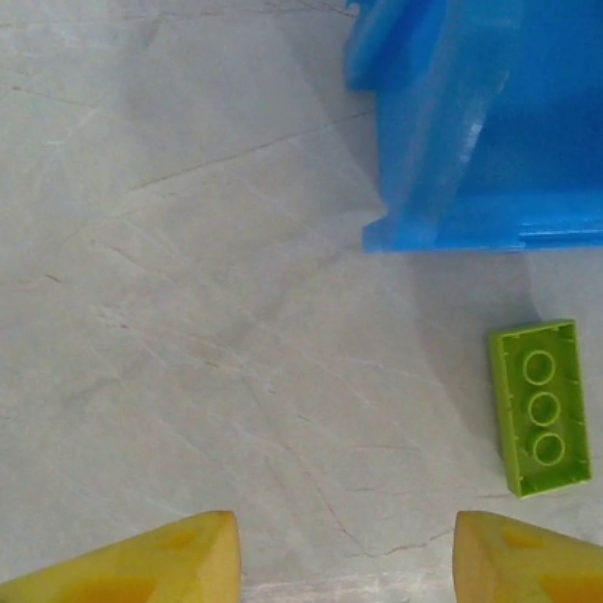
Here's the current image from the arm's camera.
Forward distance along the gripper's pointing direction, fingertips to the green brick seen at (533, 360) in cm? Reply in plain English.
Around 12.2 cm forward.

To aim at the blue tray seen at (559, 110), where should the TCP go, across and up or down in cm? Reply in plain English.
Move the gripper 8.4 cm to the right and 5.0 cm up.

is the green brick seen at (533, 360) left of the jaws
No.

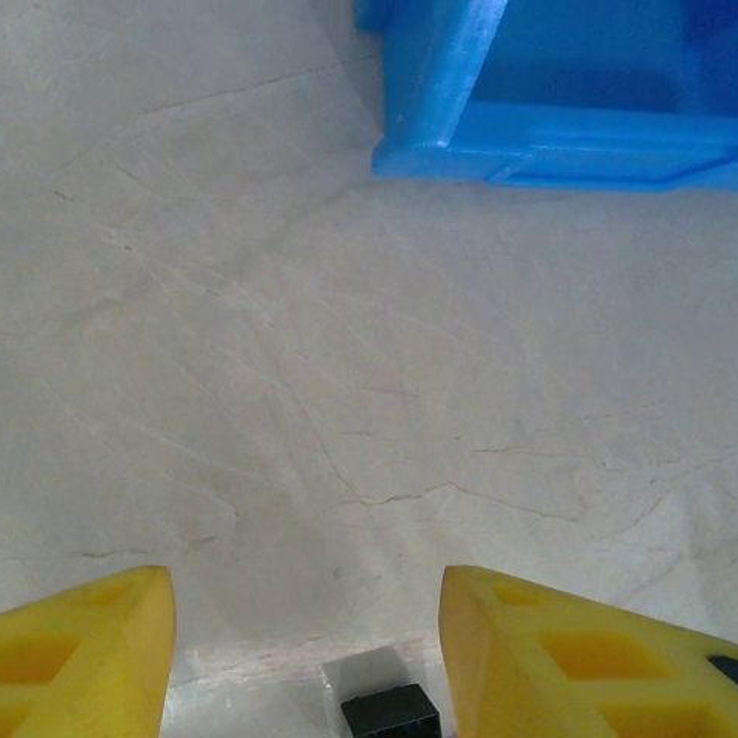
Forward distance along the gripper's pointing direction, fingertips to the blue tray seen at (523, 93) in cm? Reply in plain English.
Around 18.7 cm forward.

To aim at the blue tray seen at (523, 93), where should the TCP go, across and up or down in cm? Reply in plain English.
Move the gripper 8.6 cm to the right and 6.7 cm up.

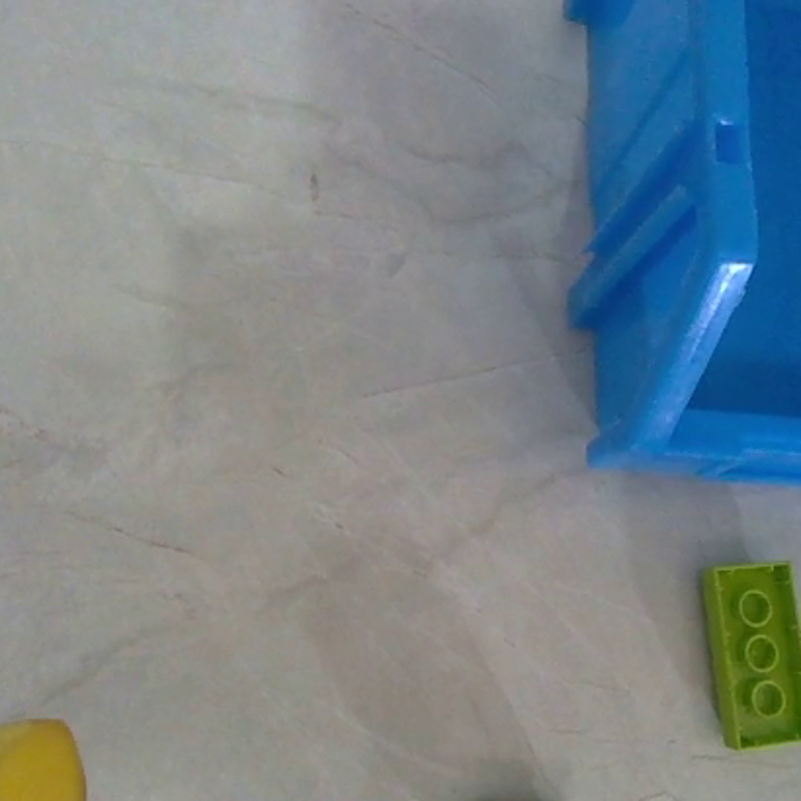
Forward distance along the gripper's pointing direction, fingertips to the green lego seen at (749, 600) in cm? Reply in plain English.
Around 16.2 cm forward.

